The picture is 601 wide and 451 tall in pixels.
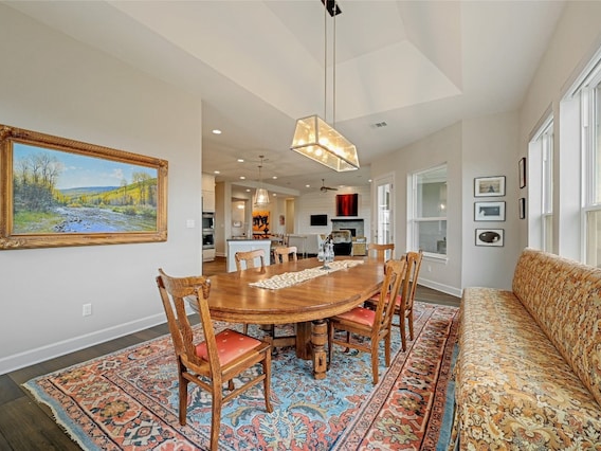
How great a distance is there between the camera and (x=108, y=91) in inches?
106

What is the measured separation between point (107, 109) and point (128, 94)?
0.92ft

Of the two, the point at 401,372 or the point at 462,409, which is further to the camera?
the point at 401,372

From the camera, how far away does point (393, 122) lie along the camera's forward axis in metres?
4.31

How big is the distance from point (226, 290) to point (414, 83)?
3450 millimetres

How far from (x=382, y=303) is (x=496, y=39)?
8.61ft

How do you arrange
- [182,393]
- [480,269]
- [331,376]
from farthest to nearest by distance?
[480,269] > [331,376] > [182,393]

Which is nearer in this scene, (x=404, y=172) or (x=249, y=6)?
(x=249, y=6)

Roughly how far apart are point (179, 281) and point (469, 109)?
4275mm

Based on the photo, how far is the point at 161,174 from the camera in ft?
10.2

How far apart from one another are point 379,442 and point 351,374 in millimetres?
653

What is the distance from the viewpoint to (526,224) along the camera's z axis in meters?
3.42

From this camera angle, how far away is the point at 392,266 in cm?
191

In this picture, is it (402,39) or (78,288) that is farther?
(402,39)

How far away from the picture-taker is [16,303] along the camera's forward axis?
86.3 inches

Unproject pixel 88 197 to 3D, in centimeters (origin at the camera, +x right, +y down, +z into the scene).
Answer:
(-195, -26, 258)

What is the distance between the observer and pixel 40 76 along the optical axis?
2.29 meters

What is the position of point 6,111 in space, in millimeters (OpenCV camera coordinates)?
(-2231, -865, 2131)

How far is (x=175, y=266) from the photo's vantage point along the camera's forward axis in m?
3.32

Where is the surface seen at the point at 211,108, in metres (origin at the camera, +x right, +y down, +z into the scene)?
(-1.21, -1.59, 3.79)

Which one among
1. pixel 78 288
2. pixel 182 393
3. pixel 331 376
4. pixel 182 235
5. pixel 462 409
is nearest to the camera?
pixel 462 409

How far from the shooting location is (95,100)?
2.60 meters

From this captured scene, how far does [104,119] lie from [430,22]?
3354mm
